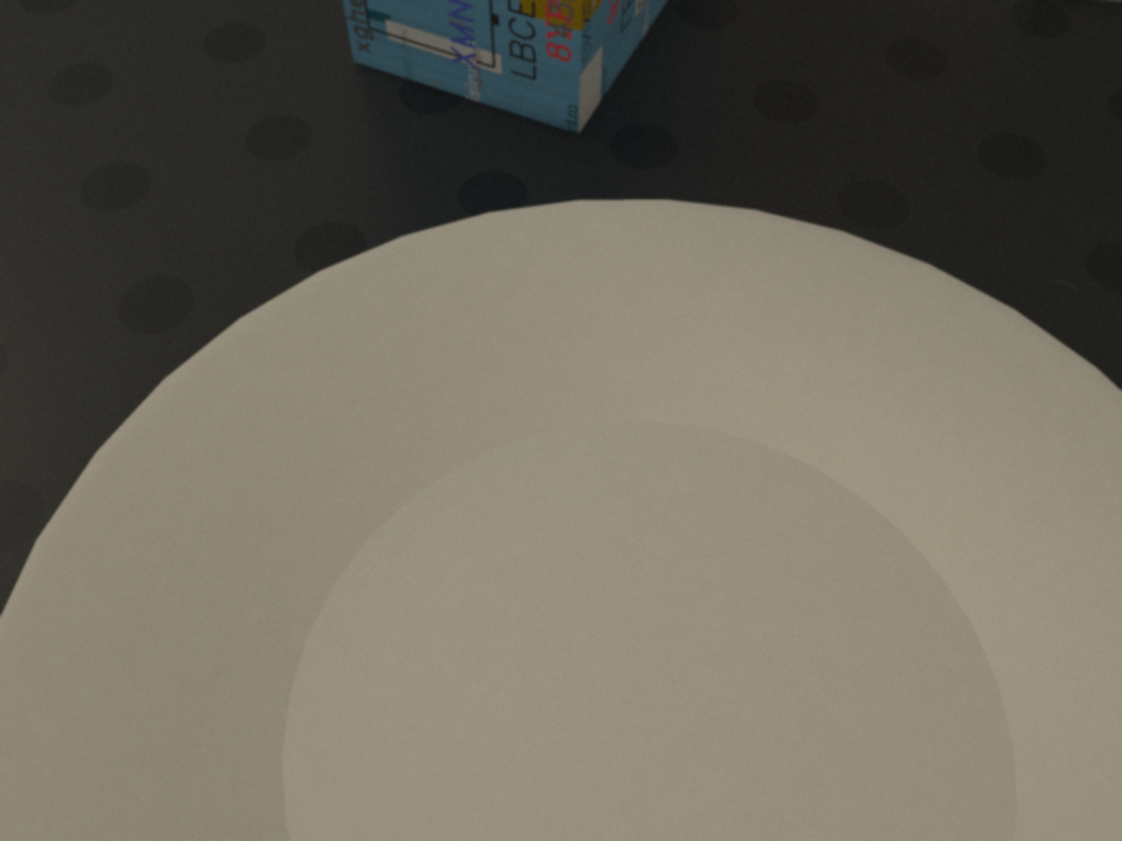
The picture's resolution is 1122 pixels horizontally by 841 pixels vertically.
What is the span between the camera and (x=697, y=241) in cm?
24.2

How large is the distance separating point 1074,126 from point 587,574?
0.180 metres

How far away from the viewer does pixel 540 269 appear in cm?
24.0

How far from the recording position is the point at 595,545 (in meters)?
0.217

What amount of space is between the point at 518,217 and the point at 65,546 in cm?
11.1

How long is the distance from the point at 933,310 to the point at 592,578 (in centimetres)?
8.9

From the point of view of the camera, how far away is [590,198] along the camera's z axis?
0.274m

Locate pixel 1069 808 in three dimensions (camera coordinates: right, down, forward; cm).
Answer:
(8.4, 6.4, 18.7)

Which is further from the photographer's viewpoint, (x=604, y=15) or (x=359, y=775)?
(x=604, y=15)

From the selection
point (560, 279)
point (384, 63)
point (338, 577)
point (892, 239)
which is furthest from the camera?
point (384, 63)

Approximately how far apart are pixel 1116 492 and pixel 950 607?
0.037 metres

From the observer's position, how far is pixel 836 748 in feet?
0.640

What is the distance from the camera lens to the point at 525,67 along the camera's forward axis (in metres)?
0.276

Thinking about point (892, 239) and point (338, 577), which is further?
point (892, 239)

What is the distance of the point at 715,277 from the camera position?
0.786ft

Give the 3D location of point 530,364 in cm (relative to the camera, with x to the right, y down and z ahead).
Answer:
(-0.6, -1.2, 23.5)

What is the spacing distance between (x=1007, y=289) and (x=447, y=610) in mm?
148

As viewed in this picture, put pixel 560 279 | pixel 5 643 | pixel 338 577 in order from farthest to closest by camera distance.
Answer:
pixel 560 279 → pixel 338 577 → pixel 5 643

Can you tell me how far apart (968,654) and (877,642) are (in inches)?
0.64

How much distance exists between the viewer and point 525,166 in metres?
0.280

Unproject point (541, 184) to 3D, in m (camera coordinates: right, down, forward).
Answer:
(-0.005, -0.058, 0.277)

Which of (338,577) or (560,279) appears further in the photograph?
(560,279)

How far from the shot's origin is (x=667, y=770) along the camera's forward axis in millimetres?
193
